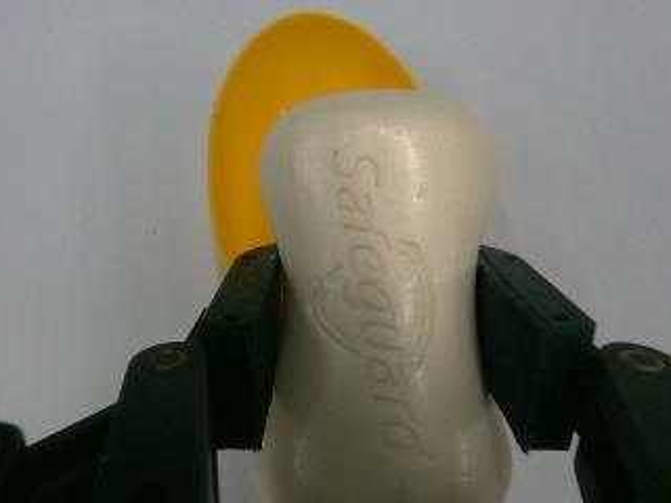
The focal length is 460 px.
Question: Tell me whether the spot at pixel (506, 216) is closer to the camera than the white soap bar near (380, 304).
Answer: no

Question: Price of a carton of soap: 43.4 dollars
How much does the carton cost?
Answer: The carton costs 43.4 dollars.

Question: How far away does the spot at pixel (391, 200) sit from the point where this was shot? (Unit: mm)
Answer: About 72 millimeters.

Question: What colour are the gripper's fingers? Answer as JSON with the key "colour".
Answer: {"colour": "black"}

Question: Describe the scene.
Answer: A black two-fingered gripper is on either side of a pale, off-white bar of soap embossed with the word "Safeguard". Behind the soap is a smooth, rounded yellow object, partly hidden from view. The background is a plain, light grey surface.

